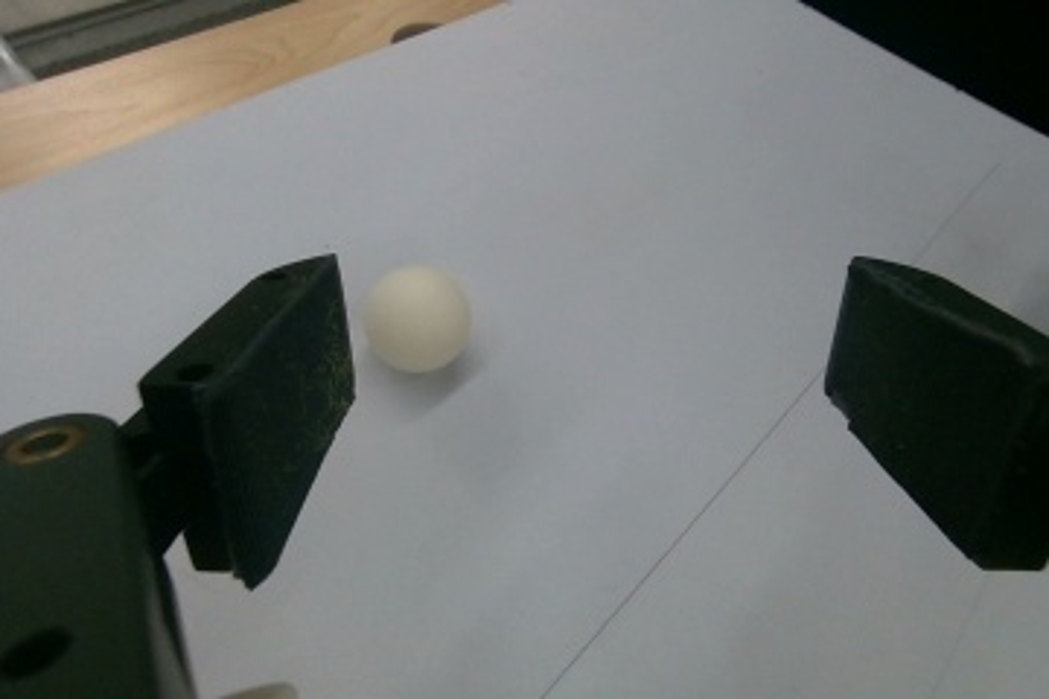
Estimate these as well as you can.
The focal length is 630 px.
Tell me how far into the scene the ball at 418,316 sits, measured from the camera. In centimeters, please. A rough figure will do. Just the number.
22
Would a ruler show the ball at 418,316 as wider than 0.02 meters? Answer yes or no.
yes
